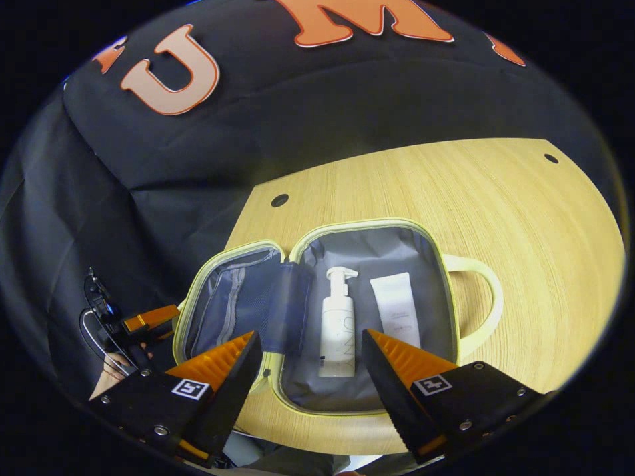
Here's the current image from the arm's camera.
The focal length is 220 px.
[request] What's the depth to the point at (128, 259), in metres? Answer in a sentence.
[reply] In this image, the depth of the point at (128, 259) is roughly 0.536 metres.
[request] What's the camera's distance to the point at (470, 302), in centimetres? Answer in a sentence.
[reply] The point at (470, 302) appears at a camera distance of 24.6 centimetres.
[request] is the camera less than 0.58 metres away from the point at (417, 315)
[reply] Yes
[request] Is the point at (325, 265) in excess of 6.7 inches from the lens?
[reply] Yes
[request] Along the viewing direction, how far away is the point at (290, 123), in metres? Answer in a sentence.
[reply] In camera coordinates, the point at (290, 123) has a depth of 0.454 metres.
